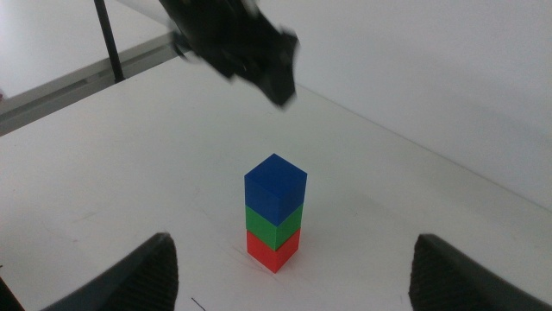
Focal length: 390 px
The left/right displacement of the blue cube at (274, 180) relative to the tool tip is 0.8 centimeters left.
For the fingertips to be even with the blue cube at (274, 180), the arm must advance 28.9 centimeters.
